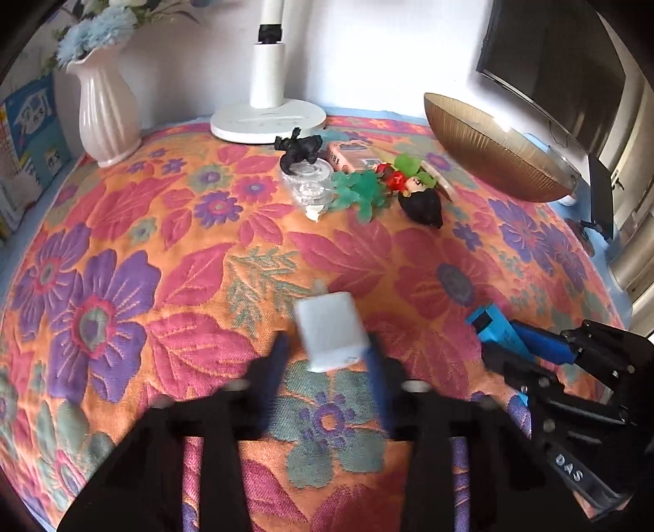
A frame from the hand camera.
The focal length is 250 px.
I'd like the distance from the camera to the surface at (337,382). 0.117 metres
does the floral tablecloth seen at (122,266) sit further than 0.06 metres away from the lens Yes
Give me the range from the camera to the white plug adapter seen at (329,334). 0.109 metres
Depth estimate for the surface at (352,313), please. 0.115 metres
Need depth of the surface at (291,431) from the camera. 0.100 metres
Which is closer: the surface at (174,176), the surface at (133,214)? The surface at (133,214)
